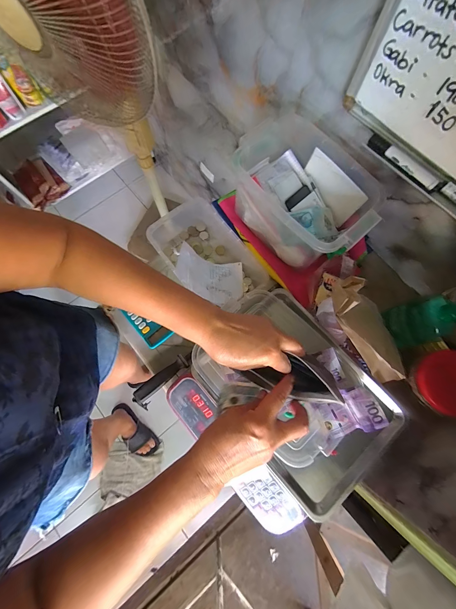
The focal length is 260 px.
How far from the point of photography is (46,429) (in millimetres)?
291

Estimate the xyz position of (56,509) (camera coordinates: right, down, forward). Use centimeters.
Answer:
(-36.2, 43.2, 54.3)

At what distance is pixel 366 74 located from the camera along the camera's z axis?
0.410m

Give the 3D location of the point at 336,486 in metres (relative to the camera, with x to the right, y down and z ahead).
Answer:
(0.177, 0.296, 0.420)

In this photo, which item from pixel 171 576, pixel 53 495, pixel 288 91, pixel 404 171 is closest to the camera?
pixel 404 171

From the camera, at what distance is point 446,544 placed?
29.0 centimetres

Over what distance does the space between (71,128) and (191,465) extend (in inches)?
60.01

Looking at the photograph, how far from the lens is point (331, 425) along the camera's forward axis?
1.406ft

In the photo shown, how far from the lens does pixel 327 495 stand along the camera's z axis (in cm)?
41.7

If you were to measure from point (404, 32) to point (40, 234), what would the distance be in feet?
1.713

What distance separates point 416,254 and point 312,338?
0.346 meters

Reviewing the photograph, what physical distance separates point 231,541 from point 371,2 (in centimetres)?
167.1

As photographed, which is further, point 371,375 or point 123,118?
point 123,118

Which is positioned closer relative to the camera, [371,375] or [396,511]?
[396,511]

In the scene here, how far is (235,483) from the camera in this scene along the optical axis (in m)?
0.474

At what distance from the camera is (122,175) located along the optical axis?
1418 mm

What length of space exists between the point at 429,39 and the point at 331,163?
0.212m

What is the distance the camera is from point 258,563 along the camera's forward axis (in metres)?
1.131

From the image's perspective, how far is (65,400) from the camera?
15.13 inches

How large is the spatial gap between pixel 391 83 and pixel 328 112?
0.151 meters

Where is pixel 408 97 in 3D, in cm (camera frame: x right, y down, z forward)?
(27.2, -31.3, 39.0)

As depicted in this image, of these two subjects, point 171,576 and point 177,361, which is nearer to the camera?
point 177,361

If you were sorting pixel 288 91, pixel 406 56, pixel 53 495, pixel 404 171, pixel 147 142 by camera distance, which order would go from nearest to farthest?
pixel 406 56 → pixel 404 171 → pixel 53 495 → pixel 288 91 → pixel 147 142
